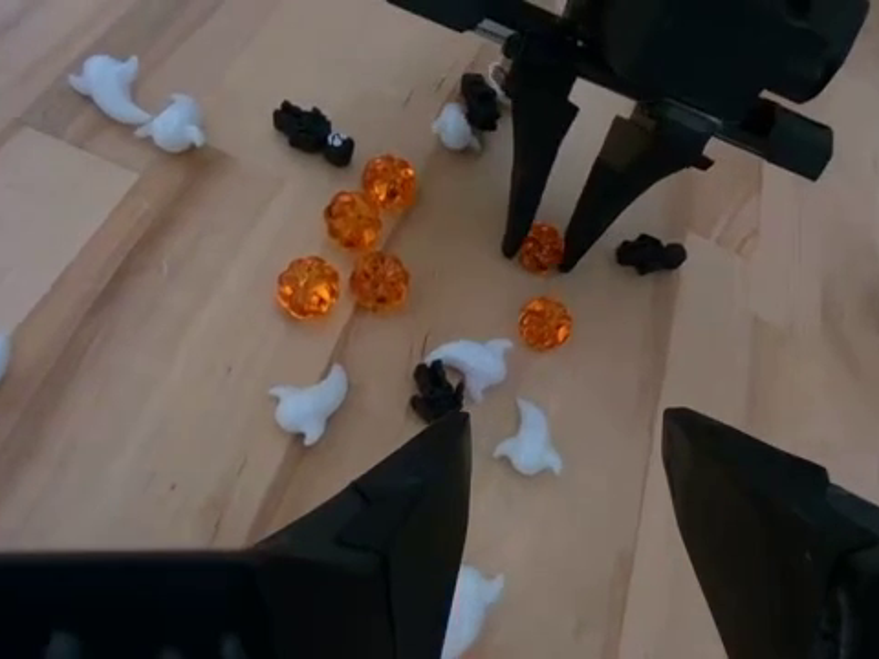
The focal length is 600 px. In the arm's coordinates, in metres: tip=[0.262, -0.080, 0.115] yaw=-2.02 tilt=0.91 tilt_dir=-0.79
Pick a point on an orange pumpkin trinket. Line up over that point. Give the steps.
Orange pumpkin trinket: at (308, 280)
Where the gripper would land: (416, 540)
Gap right in the image ≈ -0.051 m
Gap up in the image ≈ 0.088 m
Image right, in the arm's axes = (cos(yaw), sin(yaw)) = (cos(-2.02), sin(-2.02)) = (-0.434, -0.901)
Image up, in the arm's axes = (-sin(yaw), cos(yaw)) = (0.901, -0.434)
Move = gap right · image right + gap up · image up = -0.051 · (-0.434, -0.901) + 0.088 · (0.901, -0.434) = (0.101, 0.008) m
Target = tip + move = (0.262, -0.080) + (0.101, 0.008) = (0.363, -0.072) m
Distance to move = √(0.101² + 0.008²) = 0.101 m
Lined up before the move (within 0.02 m)? 0.101 ≥ 0.02, so no
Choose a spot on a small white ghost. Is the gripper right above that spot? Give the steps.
Small white ghost: at (308, 403)
Where the gripper would land: (416, 540)
Gap right in the image ≈ -0.043 m
Gap up in the image ≈ 0.041 m
Image right, in the arm's axes = (cos(yaw), sin(yaw)) = (cos(-2.02), sin(-2.02)) = (-0.434, -0.901)
Image up, in the arm's axes = (-sin(yaw), cos(yaw)) = (0.901, -0.434)
Move = gap right · image right + gap up · image up = -0.043 · (-0.434, -0.901) + 0.041 · (0.901, -0.434) = (0.056, 0.021) m
Target = tip + move = (0.262, -0.080) + (0.056, 0.021) = (0.318, -0.059) m
Distance to move = √(0.056² + 0.021²) = 0.060 m
Lined up (within 0.02 m)? 0.060 ≥ 0.02, so no
